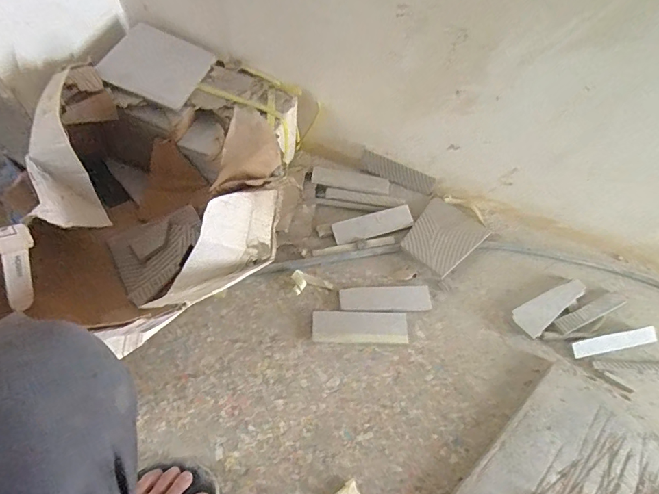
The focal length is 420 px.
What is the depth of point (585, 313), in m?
0.694
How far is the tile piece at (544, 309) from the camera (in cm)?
70.3
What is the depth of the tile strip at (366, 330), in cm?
67.0
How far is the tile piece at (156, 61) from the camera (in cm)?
71.4
